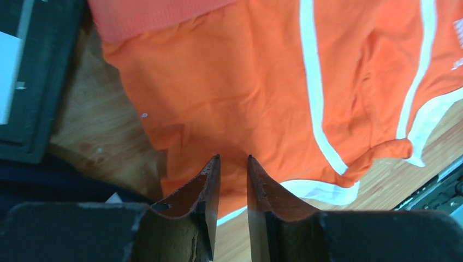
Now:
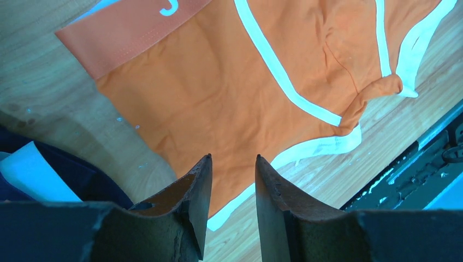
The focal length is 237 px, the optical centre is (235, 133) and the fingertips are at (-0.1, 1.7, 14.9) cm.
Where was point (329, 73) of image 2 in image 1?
[352, 119]
